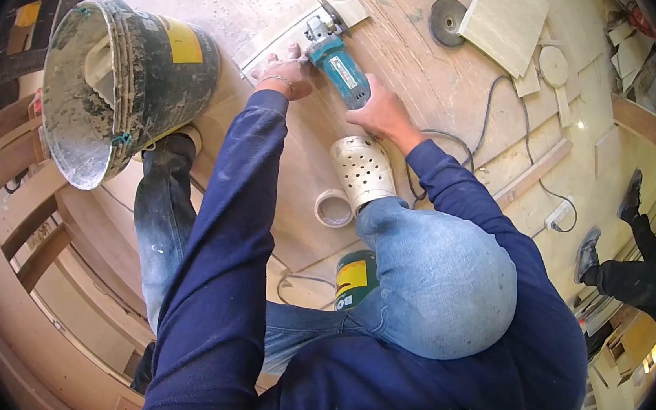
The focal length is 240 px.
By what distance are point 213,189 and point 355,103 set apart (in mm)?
297

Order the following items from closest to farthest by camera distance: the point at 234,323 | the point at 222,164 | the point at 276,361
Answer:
the point at 234,323, the point at 222,164, the point at 276,361

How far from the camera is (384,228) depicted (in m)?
0.389

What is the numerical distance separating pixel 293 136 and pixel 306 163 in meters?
0.069

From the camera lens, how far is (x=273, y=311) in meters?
0.422

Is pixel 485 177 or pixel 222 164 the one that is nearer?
pixel 222 164

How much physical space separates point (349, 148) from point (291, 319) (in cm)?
34.8

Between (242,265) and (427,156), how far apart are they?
0.295 meters

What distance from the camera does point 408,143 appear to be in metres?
0.361

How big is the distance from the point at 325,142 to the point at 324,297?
54.0cm

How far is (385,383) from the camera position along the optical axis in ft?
0.556

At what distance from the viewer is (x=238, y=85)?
0.469m

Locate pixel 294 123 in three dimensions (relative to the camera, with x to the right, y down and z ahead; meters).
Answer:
(-0.074, -0.183, 0.521)

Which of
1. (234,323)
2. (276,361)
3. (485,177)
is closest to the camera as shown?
(234,323)

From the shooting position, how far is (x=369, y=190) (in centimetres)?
49.7

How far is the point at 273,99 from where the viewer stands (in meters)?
0.291

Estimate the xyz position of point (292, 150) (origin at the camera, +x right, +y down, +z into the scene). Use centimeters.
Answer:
(-8.4, -12.7, 55.3)

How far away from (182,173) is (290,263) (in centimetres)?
43.2

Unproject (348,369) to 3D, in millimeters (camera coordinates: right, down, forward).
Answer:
(22, 174, 212)

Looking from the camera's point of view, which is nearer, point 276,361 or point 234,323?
point 234,323

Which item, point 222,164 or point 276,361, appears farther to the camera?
point 276,361

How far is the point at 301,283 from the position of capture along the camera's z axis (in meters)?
0.786

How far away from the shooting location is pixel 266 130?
261 mm
